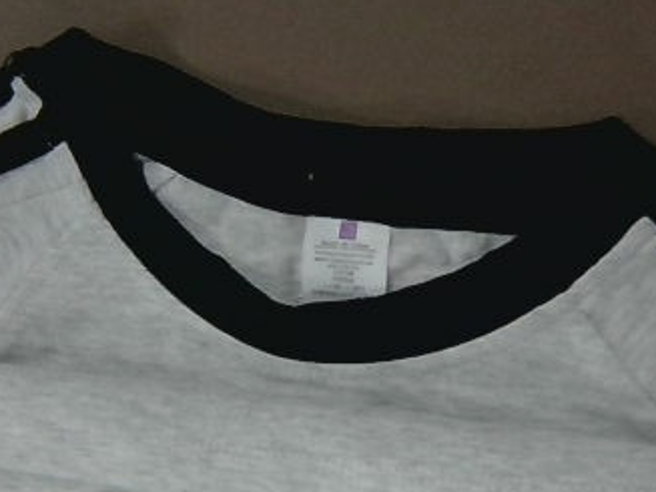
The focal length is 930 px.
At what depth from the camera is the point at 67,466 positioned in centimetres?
28.4

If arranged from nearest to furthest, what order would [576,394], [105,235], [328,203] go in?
1. [576,394]
2. [328,203]
3. [105,235]

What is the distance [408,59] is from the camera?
0.263 metres

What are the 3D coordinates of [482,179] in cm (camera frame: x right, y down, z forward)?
(4.4, -1.9, 26.0)

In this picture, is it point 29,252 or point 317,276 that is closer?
point 317,276

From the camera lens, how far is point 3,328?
0.985ft

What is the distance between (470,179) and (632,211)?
1.80 inches

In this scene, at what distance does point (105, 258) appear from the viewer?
11.64 inches

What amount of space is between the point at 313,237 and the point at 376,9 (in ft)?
0.223

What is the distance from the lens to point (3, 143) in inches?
11.94

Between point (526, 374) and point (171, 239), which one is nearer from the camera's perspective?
point (526, 374)

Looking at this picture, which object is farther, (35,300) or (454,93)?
(35,300)

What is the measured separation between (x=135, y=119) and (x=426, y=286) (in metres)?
0.103

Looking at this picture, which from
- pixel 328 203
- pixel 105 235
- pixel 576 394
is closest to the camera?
pixel 576 394

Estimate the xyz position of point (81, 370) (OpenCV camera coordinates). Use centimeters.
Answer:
(-7.6, 3.9, 29.2)

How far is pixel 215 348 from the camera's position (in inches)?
11.18

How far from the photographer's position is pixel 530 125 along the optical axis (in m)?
0.255

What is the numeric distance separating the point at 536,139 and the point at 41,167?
155mm

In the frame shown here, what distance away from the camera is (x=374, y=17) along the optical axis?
26.4cm

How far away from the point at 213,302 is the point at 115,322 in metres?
0.033

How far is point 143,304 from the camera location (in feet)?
0.956

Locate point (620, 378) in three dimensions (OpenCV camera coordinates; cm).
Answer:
(8.0, 3.6, 24.7)

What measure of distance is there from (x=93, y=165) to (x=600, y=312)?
0.527 ft
